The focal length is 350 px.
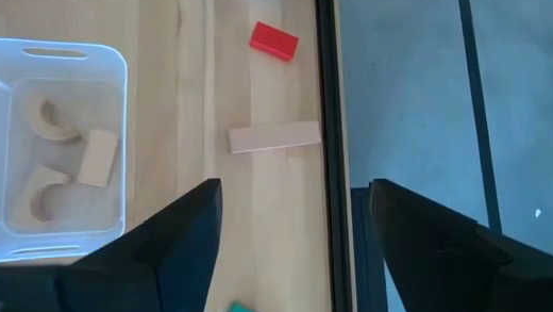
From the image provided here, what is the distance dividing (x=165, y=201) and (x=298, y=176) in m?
0.17

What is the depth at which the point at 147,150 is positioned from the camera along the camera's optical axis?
40.0cm

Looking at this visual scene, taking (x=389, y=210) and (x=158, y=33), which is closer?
(x=389, y=210)

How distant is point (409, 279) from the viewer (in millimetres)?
84

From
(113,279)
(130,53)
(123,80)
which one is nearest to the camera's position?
(113,279)

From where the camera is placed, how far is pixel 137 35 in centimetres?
40.9

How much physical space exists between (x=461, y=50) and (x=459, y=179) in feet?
1.95

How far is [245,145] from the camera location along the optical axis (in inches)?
17.21

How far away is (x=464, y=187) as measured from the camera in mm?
1549

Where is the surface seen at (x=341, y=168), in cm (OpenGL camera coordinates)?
(8.5, -1.6, -46.3)

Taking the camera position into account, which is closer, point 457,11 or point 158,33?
point 158,33

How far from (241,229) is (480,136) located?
1.53m

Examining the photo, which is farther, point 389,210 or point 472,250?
point 389,210

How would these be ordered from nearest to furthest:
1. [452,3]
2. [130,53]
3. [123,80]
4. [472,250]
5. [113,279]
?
1. [113,279]
2. [472,250]
3. [123,80]
4. [130,53]
5. [452,3]

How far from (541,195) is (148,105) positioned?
6.330ft

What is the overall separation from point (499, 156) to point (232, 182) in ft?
5.29

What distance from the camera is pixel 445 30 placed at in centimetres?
159.8

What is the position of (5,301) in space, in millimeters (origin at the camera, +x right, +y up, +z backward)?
(-27, -15, -34)

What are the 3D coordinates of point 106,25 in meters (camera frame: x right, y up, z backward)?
(-0.205, 0.158, -0.398)

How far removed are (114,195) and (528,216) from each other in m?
1.87

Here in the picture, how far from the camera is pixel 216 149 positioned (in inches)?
16.84

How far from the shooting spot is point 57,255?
12.89 inches

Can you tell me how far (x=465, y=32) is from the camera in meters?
1.64
